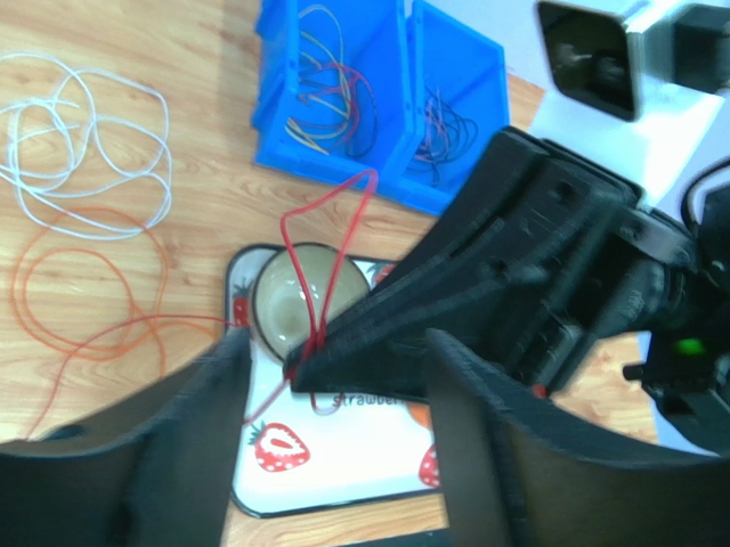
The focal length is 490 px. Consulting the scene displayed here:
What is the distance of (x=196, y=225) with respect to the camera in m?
0.499

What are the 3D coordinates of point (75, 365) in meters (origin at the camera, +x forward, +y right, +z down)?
(0.406, -0.247, 0.078)

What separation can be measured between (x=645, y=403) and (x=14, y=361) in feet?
2.882

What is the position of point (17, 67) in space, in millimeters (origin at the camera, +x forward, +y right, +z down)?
(446, -328, -195)

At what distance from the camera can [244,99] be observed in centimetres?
57.4

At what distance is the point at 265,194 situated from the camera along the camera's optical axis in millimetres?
552

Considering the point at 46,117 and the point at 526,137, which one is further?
the point at 46,117

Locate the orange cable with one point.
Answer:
[76, 291]

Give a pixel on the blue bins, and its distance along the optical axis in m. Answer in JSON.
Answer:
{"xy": [273, 86], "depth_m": 0.497}

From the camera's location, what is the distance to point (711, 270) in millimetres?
210

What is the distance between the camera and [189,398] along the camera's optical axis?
0.288 ft

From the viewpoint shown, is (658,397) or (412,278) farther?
(658,397)

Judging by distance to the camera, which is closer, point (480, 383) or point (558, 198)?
point (480, 383)

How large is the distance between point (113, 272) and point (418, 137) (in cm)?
34.6

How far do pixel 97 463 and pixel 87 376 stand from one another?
0.418 meters

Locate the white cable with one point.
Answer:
(65,137)

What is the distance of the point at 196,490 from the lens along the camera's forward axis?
0.290 ft

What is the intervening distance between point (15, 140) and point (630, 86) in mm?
480

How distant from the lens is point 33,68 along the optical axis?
45.4 centimetres

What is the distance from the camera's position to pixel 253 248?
1.668 feet
